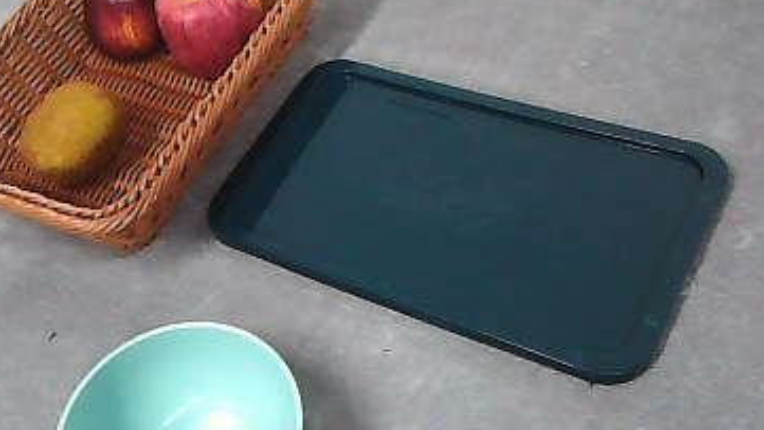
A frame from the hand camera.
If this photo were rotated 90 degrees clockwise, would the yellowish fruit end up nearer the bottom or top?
Top

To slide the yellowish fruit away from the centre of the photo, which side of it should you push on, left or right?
Right

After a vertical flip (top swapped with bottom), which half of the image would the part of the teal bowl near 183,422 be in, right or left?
Left

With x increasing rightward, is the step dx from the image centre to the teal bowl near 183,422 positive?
No

